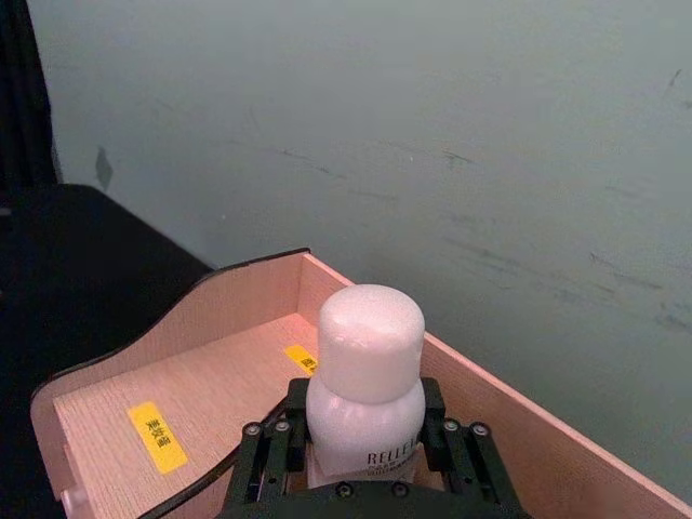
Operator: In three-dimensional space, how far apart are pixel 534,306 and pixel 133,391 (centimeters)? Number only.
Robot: 26.3
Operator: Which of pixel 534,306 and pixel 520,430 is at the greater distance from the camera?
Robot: pixel 534,306
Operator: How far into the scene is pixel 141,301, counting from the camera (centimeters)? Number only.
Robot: 47.5
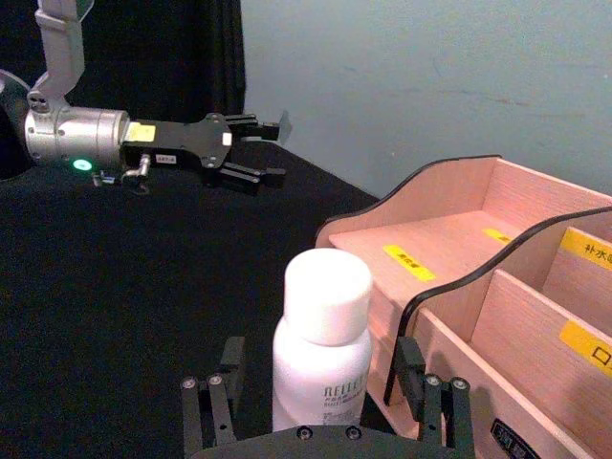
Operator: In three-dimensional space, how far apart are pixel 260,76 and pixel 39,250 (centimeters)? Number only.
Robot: 63.9
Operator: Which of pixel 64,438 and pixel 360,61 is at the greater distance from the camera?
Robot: pixel 360,61
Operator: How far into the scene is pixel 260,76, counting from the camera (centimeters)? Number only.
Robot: 88.9
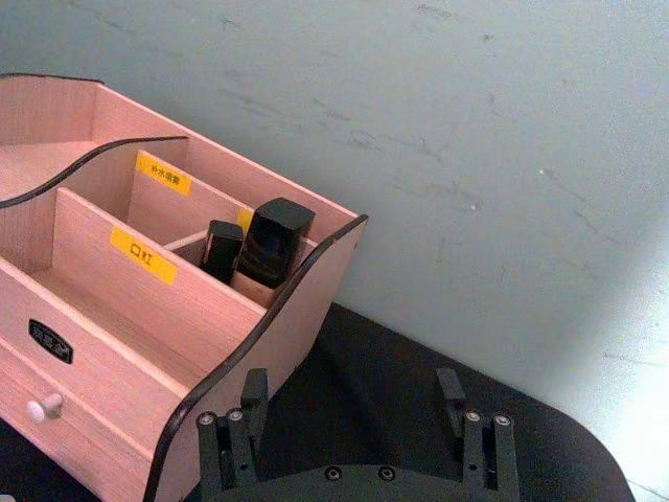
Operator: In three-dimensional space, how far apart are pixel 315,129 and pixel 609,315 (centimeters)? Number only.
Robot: 32.7
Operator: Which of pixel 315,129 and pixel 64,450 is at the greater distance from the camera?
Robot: pixel 315,129
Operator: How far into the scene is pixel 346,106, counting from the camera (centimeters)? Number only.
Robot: 38.0
